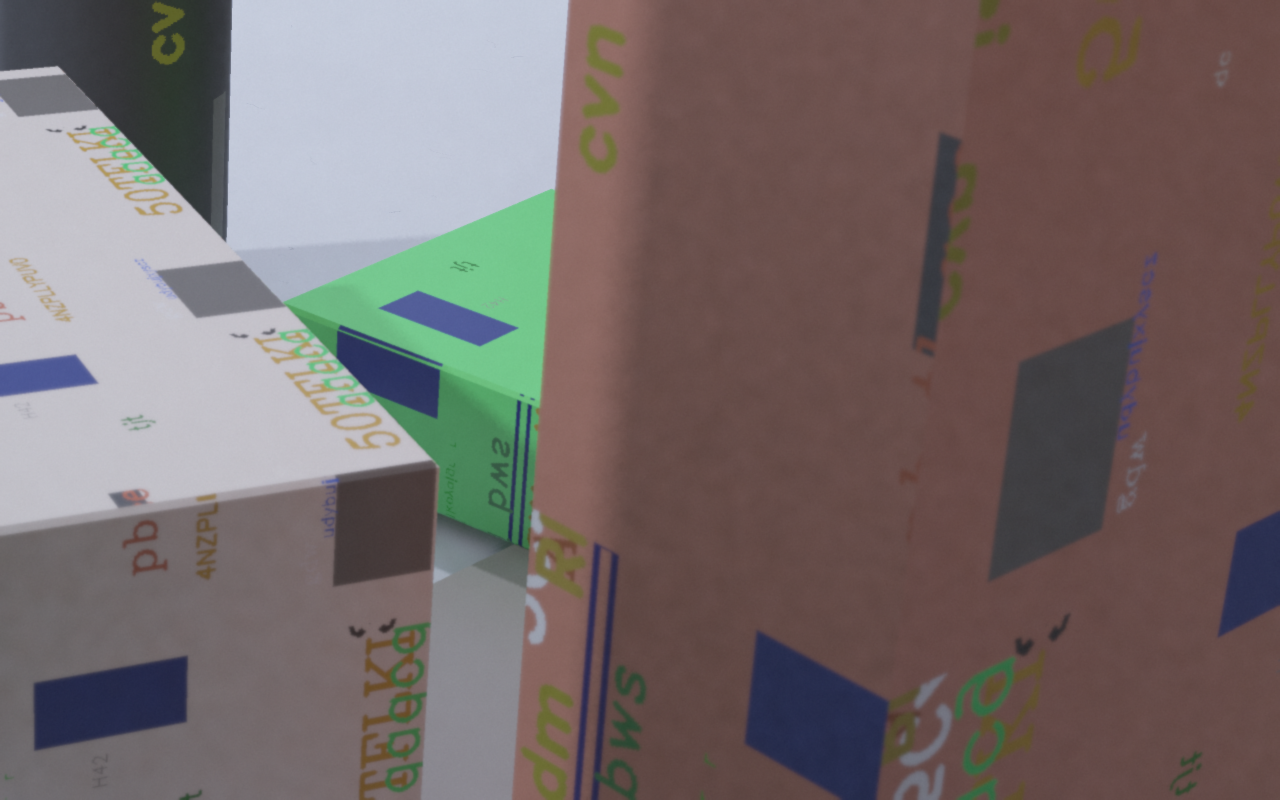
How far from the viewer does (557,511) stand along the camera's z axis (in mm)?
354

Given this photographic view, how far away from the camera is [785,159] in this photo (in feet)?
1.031

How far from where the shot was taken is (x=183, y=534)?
1.225 feet

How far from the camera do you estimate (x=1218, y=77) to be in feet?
1.072

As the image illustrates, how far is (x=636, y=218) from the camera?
33.2cm

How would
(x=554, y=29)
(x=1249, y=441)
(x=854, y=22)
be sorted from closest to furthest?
(x=854, y=22) < (x=1249, y=441) < (x=554, y=29)

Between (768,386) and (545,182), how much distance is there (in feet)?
1.165

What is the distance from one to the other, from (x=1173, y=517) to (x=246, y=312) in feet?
0.447

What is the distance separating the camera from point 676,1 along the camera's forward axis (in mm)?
320

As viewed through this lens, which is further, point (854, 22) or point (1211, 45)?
point (1211, 45)

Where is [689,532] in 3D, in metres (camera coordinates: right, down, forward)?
(0.005, 0.014, 0.339)

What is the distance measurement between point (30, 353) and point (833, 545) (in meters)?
0.131

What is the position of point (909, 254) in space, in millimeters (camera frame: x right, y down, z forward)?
(27, -14, 306)

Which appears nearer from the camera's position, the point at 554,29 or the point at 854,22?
the point at 854,22

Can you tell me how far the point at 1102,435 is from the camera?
1.101 ft

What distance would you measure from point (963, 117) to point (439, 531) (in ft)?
0.795

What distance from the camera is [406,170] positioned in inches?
26.58

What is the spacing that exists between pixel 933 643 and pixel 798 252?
0.044 meters

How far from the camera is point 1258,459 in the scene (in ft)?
1.192

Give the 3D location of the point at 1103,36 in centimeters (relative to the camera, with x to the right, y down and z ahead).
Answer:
(4.6, -3.6, 30.8)

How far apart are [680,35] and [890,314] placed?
0.037m

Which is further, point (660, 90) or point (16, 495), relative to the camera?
point (16, 495)

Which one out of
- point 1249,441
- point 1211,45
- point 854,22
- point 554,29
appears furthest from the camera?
point 554,29
